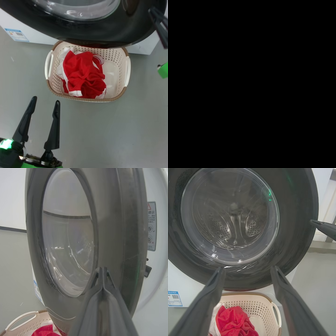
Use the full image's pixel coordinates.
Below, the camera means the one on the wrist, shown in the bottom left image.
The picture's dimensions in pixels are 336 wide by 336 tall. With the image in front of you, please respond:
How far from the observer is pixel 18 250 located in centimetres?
107.0

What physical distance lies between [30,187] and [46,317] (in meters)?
0.434

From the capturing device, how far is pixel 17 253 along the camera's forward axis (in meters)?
1.026

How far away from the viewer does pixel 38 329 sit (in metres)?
0.435

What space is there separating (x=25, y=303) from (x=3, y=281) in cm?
22.6

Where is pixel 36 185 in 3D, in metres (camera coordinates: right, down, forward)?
(-0.114, -0.159, 0.281)

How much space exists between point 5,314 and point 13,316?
0.133 ft

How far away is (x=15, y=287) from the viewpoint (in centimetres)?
71.7

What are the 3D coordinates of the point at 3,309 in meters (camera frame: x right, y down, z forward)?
(-0.391, 0.277, 0.588)

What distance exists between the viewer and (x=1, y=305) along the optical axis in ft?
1.975

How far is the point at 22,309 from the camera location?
1.974ft

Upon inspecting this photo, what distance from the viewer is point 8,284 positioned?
0.730 meters

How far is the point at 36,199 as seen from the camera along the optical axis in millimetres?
304

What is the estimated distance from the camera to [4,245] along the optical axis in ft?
3.642

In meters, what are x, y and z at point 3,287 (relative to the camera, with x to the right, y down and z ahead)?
(-0.467, 0.206, 0.703)
